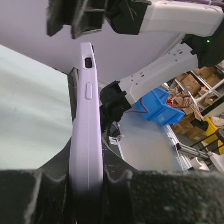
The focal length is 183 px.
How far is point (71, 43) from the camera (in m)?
0.72
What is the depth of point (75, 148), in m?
0.08
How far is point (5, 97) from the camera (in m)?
0.45
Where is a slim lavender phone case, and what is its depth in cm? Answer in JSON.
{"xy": [87, 116], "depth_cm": 8.7}
